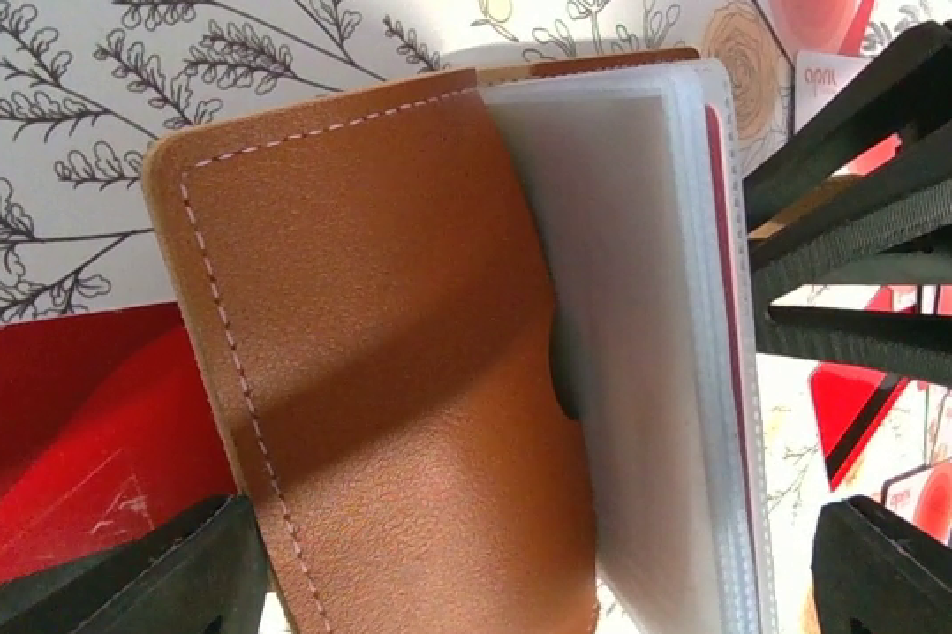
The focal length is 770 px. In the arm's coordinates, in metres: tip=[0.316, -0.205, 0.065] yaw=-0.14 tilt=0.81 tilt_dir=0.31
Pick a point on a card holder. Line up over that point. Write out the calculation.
Card holder: at (345, 228)
Where the gripper would land: (416, 477)
Gap right in the picture ~ -0.009 m
Gap up in the picture ~ 0.038 m
Picture right, in the arm's axes = (cos(yaw), sin(yaw)) = (cos(-0.14), sin(-0.14)) = (0.990, -0.140)
Picture up, in the arm's axes = (-sin(yaw), cos(yaw)) = (0.140, 0.990)
Move = gap right * picture right + gap up * picture up = -0.009 * (0.990, -0.140) + 0.038 * (0.140, 0.990) = (-0.004, 0.039) m
New position = tip + move = (0.316, -0.205) + (-0.004, 0.039) = (0.312, -0.166) m
Length of the move = sqrt((-0.004)**2 + 0.039**2) = 0.039 m
Lined up before the move (within 0.02 m)? 0.039 >= 0.02, so no
